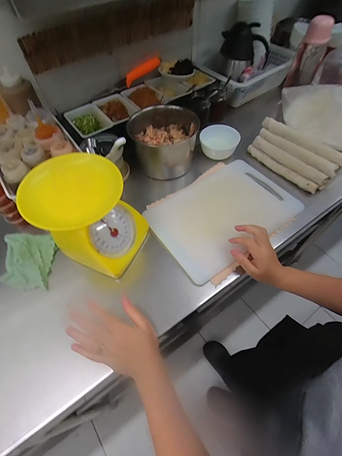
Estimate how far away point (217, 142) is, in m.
0.61
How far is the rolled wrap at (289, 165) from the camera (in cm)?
58.2
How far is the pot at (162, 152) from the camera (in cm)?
60.2
